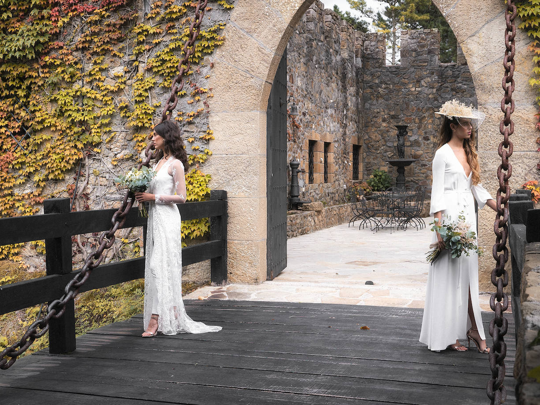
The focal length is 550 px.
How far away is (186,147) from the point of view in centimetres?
644

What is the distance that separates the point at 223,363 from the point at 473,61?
3.94 meters

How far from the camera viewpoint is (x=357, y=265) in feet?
25.0

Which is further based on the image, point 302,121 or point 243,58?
point 302,121

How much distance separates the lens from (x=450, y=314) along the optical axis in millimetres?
3574

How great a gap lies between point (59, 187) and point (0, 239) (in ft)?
13.2

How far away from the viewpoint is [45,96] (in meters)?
7.02

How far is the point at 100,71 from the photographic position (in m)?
6.80

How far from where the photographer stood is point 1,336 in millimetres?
6103

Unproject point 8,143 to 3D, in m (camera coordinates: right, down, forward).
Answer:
(-3.35, -0.75, 7.11)

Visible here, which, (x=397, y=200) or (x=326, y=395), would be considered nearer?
(x=326, y=395)

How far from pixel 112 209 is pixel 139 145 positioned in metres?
2.45

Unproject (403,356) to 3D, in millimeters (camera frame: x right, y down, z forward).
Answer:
(856, 987, 3538)

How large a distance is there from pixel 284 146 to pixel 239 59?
1.44 meters

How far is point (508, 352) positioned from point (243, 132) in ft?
12.2

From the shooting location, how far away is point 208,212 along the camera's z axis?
5853mm

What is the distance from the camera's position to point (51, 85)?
23.0 ft

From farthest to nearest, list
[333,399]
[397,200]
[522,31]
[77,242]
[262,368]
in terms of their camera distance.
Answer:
1. [397,200]
2. [77,242]
3. [522,31]
4. [262,368]
5. [333,399]

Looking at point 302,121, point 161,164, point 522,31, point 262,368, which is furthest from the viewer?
point 302,121

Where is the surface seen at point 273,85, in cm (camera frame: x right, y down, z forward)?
(5, -143, 674)

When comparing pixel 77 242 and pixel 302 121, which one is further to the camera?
pixel 302 121

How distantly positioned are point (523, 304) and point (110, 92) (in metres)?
6.22

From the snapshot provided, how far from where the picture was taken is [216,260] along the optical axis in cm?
622
